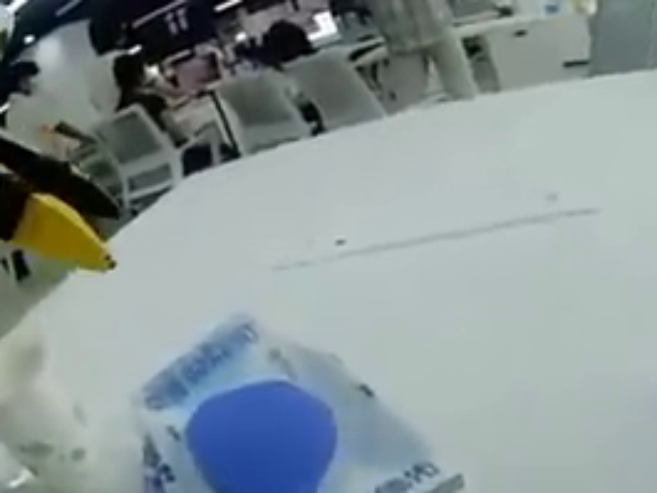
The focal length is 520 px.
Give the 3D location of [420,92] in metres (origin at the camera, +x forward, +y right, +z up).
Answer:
(2.679, 0.478, 0.825)

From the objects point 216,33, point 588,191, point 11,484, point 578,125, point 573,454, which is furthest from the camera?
point 216,33

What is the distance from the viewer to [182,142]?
9.807ft

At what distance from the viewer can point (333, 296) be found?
40.6 centimetres

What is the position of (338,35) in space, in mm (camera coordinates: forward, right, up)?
(3077, 61, 1314)

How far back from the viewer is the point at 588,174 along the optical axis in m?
0.460

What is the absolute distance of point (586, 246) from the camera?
348 millimetres

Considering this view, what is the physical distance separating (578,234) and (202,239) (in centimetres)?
46.5

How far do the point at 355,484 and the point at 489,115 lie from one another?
0.693 meters

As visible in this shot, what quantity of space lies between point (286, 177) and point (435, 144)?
24.2 centimetres

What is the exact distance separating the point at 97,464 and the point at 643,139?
607 mm

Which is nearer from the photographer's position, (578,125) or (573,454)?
(573,454)

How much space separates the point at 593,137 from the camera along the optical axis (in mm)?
551

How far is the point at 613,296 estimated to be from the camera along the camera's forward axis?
28.5cm

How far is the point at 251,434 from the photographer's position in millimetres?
264

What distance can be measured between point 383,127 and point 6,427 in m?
0.794

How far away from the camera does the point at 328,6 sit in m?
3.009

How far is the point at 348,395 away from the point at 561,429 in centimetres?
11.0

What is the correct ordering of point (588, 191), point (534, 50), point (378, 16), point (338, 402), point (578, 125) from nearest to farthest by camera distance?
point (338, 402) → point (588, 191) → point (578, 125) → point (378, 16) → point (534, 50)

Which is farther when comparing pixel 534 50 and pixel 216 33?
pixel 216 33

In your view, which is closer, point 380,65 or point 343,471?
point 343,471

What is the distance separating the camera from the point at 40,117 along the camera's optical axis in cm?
321.7

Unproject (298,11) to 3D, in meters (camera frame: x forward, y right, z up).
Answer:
(3.057, -0.181, 1.485)
